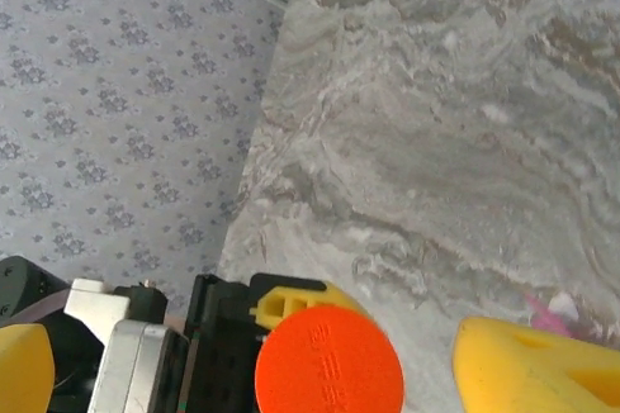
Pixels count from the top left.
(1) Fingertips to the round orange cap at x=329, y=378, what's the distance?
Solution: About 90 millimetres
